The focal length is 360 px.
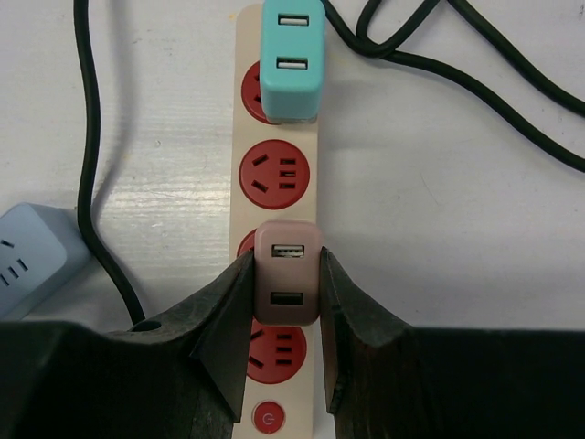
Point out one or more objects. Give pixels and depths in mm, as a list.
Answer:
- teal plug (291, 55): 135 mm
- blue block (37, 256): 183 mm
- strip (274, 174): 178 mm
- pink plug (287, 251): 139 mm

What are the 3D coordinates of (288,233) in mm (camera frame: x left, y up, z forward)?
(4, -6, 137)

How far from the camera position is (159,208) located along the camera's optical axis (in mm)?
209

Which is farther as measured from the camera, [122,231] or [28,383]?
[122,231]

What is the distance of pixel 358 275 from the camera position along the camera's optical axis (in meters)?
0.207

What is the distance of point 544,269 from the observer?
206 mm

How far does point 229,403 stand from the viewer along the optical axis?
0.089 meters

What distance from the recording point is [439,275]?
0.206 metres

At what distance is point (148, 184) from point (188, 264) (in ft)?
0.173

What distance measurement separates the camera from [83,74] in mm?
204

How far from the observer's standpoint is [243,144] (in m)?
0.178

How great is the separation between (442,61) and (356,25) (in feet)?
0.183

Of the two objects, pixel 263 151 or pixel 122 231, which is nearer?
pixel 263 151

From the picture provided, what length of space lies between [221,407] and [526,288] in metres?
0.193

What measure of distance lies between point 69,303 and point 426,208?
215 mm

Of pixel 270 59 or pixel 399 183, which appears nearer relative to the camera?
pixel 270 59

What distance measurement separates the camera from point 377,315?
0.277 feet

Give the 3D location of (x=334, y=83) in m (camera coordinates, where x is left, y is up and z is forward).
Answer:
(-0.020, 0.079, 0.211)
